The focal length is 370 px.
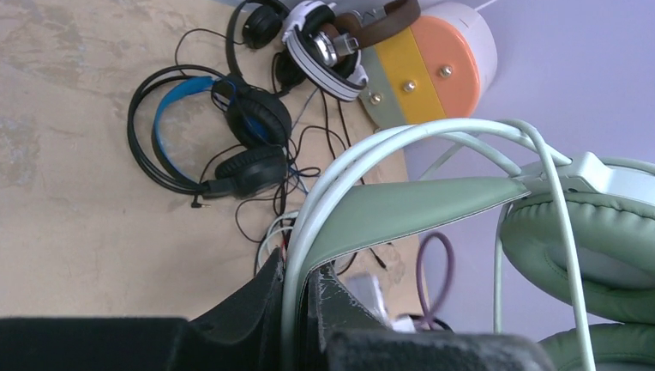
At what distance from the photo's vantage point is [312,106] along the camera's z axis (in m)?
0.71

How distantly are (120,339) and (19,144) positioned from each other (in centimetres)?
48.7

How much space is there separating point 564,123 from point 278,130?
1.805ft

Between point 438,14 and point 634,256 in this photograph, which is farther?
point 438,14

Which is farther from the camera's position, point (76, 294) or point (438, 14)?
point (438, 14)

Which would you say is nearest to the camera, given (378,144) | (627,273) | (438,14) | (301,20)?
(378,144)

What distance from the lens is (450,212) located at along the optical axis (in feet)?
0.44

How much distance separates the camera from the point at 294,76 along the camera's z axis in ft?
2.08

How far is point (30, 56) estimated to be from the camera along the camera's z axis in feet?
1.37

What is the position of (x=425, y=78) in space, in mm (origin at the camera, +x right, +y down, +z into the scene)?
(181, -197, 685)

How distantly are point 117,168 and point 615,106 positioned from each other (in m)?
0.80

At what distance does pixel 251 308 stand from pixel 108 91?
48.8 cm

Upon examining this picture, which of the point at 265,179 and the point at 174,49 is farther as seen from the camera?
the point at 174,49

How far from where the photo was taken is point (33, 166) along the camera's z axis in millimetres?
400

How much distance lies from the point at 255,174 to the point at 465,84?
412mm

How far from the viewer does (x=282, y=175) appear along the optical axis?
0.53 meters

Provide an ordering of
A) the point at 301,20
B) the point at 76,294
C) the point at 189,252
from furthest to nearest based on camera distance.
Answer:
the point at 301,20
the point at 189,252
the point at 76,294

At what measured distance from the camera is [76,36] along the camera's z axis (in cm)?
45.4

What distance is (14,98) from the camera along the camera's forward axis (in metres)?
0.40

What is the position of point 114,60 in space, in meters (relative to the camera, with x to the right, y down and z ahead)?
(-0.280, -0.164, 0.480)

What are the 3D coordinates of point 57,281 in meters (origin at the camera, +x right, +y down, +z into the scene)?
(-0.298, 0.105, 0.397)

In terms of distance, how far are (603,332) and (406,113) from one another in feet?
1.93

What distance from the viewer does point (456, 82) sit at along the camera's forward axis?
0.66 meters
